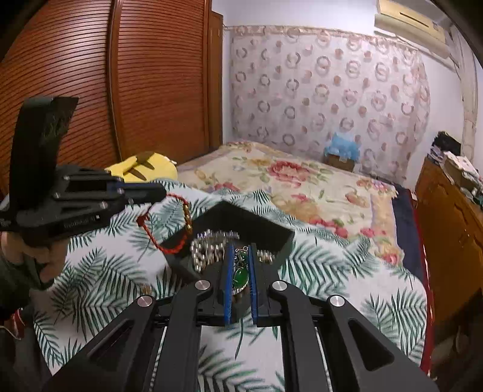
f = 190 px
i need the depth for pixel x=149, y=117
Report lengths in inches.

34.5 inches

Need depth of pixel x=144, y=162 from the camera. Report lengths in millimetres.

701 millimetres

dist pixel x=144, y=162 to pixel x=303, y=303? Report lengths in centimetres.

79.9 centimetres

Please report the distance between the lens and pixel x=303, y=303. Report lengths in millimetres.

67 millimetres

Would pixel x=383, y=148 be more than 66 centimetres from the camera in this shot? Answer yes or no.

yes

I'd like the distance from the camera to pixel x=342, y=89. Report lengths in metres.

1.404 metres

